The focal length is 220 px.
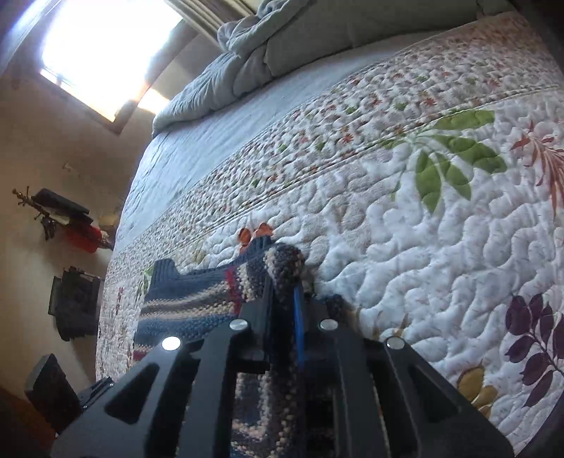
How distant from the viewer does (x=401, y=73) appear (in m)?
0.188

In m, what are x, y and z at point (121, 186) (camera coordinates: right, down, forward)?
(-2.113, -0.589, 2.175)

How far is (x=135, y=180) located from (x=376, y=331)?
135.8 centimetres

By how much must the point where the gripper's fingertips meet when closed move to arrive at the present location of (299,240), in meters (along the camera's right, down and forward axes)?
(0.013, -0.028, 0.075)

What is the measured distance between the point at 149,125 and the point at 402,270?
2278 mm

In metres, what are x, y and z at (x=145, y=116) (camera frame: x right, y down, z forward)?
(-1.318, -1.085, 1.511)

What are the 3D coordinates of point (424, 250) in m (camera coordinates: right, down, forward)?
(0.098, 0.013, 0.127)

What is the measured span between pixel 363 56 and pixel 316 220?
0.990 feet

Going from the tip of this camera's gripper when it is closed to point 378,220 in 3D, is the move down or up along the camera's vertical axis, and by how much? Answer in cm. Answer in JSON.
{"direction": "up", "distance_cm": 4.6}

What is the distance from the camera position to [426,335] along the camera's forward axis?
104 millimetres

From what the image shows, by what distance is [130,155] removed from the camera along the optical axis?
1842 mm

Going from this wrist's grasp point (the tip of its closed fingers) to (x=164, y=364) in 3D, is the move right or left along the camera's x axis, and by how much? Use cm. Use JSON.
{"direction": "left", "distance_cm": 4.3}

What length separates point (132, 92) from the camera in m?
1.262

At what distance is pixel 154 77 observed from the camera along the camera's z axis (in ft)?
3.963

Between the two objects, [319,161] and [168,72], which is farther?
[168,72]

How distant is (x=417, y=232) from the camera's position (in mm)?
135

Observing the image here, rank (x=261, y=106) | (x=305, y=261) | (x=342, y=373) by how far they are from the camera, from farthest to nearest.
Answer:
(x=261, y=106) → (x=305, y=261) → (x=342, y=373)

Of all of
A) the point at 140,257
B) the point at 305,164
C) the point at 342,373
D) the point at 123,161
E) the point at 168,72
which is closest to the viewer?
the point at 342,373

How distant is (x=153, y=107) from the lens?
4.777ft

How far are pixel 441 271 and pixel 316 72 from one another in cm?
39.4

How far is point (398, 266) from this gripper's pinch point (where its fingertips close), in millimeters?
81

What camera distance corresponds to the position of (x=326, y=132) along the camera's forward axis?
0.773ft

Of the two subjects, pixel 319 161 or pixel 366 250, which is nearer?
pixel 366 250

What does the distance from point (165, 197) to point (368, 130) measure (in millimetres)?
623

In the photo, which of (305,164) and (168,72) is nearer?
(305,164)

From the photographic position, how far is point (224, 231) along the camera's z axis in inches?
11.72

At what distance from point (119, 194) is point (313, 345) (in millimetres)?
3204
